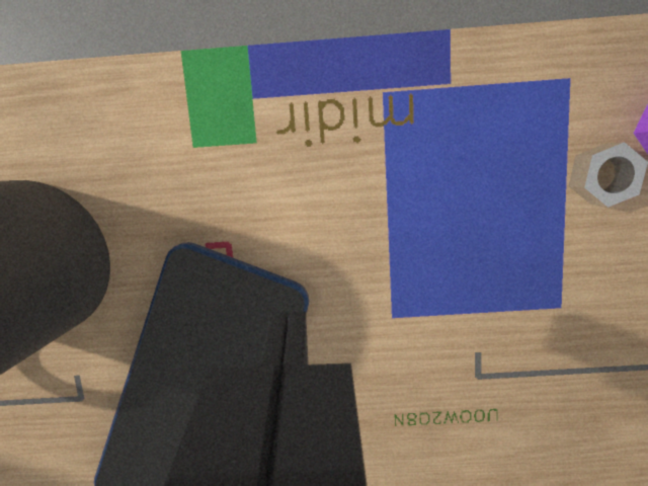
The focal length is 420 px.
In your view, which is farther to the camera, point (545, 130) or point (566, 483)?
point (566, 483)

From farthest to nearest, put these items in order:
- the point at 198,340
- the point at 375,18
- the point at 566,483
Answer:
the point at 566,483
the point at 198,340
the point at 375,18

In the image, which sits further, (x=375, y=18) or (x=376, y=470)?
(x=376, y=470)

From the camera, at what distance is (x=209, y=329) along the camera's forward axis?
8.45 inches

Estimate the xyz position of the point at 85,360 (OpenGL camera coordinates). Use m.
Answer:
(-0.130, -0.064, -0.228)

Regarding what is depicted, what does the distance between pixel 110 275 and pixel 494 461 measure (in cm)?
23.4

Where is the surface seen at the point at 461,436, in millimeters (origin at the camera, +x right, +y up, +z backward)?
(76, -108, -233)

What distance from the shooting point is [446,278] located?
21.6cm

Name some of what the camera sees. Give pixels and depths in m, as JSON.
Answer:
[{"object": "nut", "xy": [623, 177], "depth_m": 0.198}, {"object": "phone", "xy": [179, 350], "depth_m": 0.217}]

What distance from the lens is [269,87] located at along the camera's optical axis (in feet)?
0.654

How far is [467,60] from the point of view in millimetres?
196

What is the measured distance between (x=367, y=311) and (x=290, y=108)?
10.9 cm

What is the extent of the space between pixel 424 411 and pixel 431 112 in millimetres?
158

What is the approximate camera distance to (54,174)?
20.9 cm

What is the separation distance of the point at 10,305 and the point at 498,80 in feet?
0.733

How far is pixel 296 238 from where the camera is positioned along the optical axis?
0.699ft

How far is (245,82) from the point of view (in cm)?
19.9

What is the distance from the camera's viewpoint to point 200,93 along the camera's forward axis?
20.0 centimetres
